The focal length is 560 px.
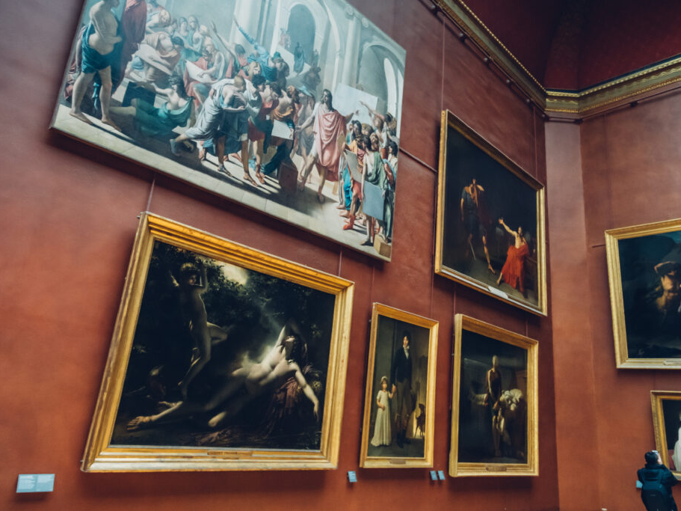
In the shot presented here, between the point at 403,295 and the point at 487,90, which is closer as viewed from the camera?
the point at 403,295

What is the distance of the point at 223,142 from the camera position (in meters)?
5.93

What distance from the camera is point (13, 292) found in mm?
4452

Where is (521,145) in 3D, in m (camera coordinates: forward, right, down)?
(11.41, 3.67, -2.23)

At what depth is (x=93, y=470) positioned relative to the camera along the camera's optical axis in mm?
4424

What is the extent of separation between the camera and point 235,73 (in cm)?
620

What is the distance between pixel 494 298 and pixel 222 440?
5.62 metres

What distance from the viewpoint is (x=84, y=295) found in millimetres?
4809

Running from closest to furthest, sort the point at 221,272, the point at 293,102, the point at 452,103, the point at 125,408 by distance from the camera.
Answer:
the point at 125,408
the point at 221,272
the point at 293,102
the point at 452,103

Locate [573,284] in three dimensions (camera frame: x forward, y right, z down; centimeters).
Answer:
(1113, 461, 58)

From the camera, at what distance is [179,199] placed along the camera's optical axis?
563 cm

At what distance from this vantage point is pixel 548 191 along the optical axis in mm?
11968

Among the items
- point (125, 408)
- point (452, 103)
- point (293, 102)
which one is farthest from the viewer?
point (452, 103)

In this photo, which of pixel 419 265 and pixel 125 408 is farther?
pixel 419 265

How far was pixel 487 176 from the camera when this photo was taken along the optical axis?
31.9 ft

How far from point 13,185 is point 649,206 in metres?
10.6

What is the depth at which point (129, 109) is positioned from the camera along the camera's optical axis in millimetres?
5272

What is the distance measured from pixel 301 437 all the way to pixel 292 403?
0.39 m

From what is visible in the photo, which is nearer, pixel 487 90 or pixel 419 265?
pixel 419 265

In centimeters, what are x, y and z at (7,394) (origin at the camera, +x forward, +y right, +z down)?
(430, -252, 105)

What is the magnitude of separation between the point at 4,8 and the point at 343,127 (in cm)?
389

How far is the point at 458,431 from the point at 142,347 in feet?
16.2

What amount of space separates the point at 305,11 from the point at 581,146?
299 inches
